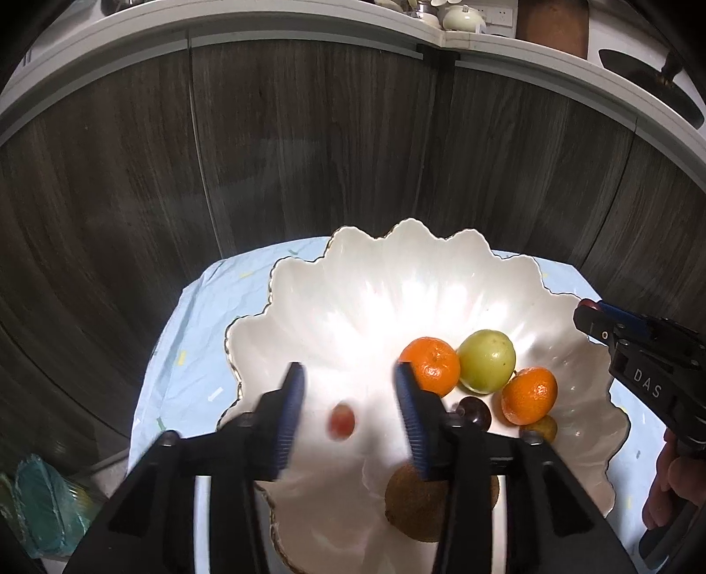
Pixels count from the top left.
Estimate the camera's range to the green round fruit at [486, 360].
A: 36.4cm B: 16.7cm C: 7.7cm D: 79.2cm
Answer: B
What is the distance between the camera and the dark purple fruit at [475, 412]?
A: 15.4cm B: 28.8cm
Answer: A
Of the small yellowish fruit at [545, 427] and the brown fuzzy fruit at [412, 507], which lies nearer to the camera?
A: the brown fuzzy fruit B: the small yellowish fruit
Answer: A
